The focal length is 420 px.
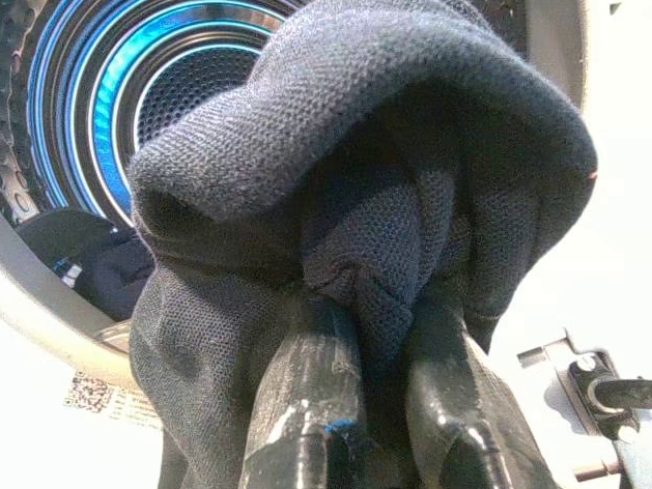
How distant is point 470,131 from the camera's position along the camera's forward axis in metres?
0.069

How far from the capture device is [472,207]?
7.9 centimetres

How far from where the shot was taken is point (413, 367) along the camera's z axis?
2.59 inches

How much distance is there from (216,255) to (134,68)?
2.201 feet

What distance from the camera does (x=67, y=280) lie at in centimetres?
27.3

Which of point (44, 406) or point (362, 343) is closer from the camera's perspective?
point (362, 343)

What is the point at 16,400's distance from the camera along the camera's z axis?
201 mm

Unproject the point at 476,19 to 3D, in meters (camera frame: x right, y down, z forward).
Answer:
(0.026, -0.039, 0.072)

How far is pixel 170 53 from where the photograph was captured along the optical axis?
2.107 feet

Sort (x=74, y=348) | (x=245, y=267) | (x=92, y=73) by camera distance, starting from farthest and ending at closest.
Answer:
(x=92, y=73) → (x=74, y=348) → (x=245, y=267)

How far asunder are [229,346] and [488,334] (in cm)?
5.7

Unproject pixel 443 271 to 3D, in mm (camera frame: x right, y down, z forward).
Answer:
(24, 6, 86)

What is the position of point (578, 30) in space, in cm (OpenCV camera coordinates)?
(15.1, -12.8, 24.6)

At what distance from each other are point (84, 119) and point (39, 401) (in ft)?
1.822

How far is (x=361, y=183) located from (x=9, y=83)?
708mm

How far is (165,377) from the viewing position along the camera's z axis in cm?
11.1

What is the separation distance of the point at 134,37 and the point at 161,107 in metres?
0.103

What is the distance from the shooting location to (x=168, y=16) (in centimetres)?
60.2

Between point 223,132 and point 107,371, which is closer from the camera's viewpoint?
point 223,132

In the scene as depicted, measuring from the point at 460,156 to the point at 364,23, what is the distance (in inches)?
1.08

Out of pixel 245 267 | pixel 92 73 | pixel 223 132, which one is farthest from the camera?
pixel 92 73

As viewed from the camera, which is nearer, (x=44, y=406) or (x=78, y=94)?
(x=44, y=406)

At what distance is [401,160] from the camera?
2.80 inches
